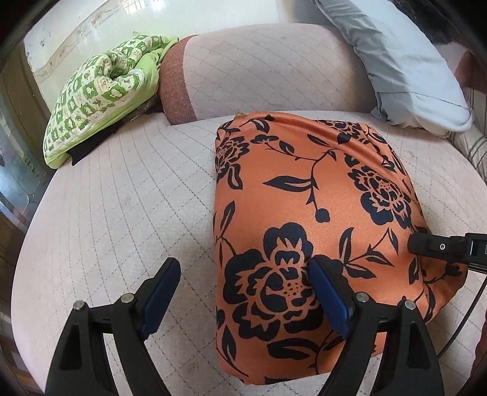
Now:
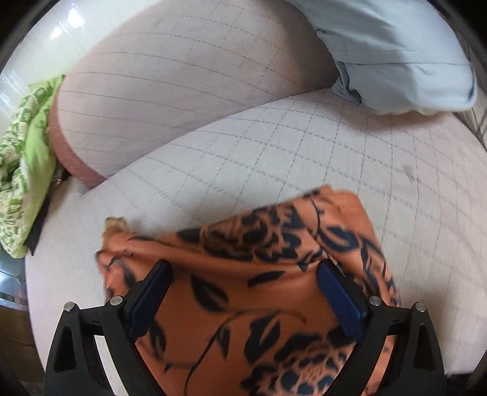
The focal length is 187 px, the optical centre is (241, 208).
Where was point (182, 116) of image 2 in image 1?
[281, 98]
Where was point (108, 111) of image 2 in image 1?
[233, 74]
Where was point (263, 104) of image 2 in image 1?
[328, 111]
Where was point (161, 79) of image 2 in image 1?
[277, 71]
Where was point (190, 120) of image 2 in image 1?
[284, 102]
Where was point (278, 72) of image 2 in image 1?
[342, 94]
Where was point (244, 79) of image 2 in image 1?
[322, 91]
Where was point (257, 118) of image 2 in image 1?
[325, 115]
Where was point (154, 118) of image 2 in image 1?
[263, 91]
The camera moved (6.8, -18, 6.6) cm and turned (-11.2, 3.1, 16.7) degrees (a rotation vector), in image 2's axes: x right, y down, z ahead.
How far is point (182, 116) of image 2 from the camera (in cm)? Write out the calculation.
In image 1: (281, 98)
Lens distortion: too large to triangulate
Depth by eye ~ 22.2 cm
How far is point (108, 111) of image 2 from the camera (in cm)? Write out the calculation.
In image 1: (233, 74)
Lens distortion: too large to triangulate
Depth by eye ~ 18.8 cm
